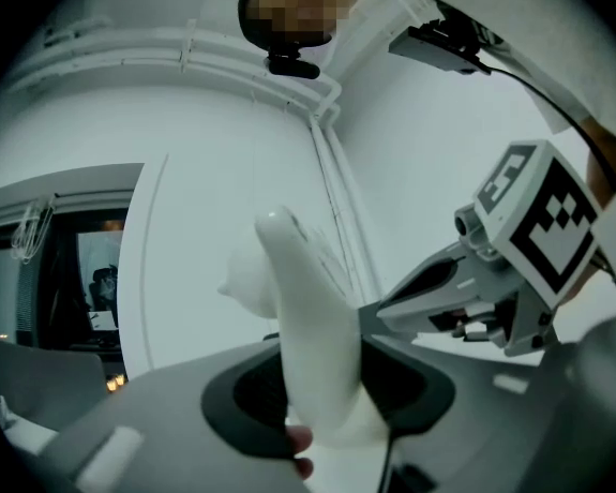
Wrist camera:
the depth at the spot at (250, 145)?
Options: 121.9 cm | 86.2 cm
86.2 cm
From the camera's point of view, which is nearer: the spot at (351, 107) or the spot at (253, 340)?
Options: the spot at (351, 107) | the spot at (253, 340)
the spot at (253, 340)
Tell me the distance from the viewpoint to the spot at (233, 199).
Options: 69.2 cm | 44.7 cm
69.2 cm
